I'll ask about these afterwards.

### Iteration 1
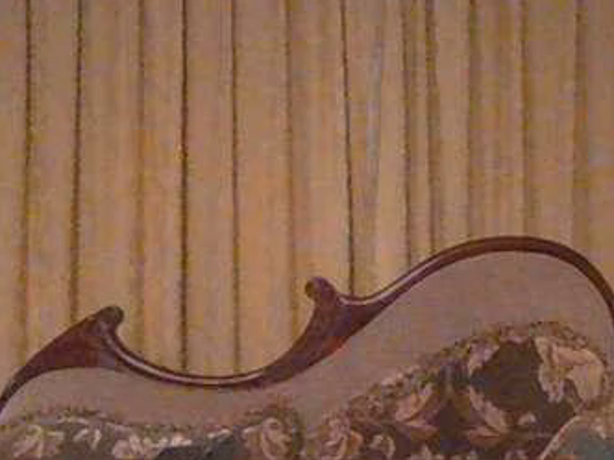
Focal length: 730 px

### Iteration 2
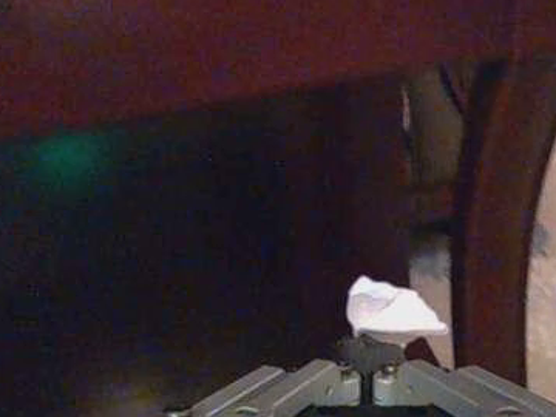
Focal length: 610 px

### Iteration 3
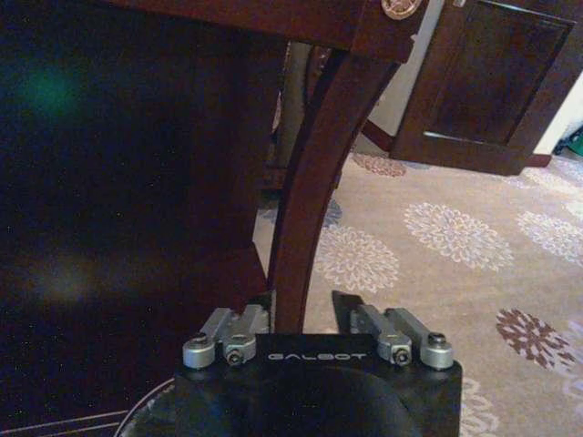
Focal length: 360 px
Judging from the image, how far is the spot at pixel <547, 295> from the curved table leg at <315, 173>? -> 3.9 ft.
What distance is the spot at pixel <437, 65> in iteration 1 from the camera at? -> 8.1 ft.
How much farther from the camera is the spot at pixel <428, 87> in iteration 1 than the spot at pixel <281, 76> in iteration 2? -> 6.9 ft.
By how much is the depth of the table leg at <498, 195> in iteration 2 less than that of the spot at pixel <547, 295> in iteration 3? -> 2.5 ft.
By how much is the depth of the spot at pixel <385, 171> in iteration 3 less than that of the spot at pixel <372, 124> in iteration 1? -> 2.1 ft.
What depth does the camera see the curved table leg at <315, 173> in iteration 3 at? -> 1.6 ft.
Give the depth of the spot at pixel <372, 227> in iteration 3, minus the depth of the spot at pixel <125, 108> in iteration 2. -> 3.3 ft.
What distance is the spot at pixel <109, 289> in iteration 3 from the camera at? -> 2.6 ft.
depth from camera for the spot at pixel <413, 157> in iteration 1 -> 8.0 ft.
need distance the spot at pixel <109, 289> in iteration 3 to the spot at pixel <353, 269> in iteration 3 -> 2.3 ft.
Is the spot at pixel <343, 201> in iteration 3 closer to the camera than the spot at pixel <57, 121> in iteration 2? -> No.
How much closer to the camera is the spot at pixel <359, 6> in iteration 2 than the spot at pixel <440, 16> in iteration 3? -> 4.3 ft.
